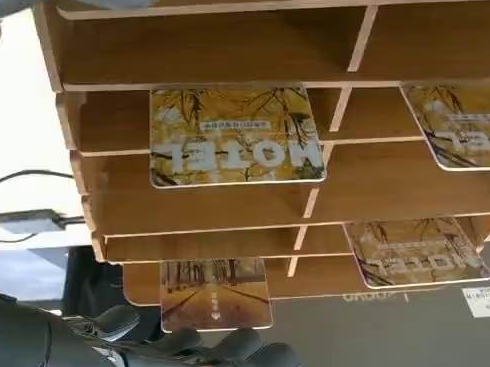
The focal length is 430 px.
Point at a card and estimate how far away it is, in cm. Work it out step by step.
Position in the image: (215, 298)
Edges: (161, 297), (267, 292)
Apparent span = √((267 - 161)² + (297 - 292)²) = 106 px
True span ≈ 5.4 cm
Distance from the camera = focal length × true span / apparent span = 430 × 5.4 / 106 = 21.9 cm
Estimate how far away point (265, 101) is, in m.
0.15
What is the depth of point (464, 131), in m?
0.14
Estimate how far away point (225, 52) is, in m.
0.15
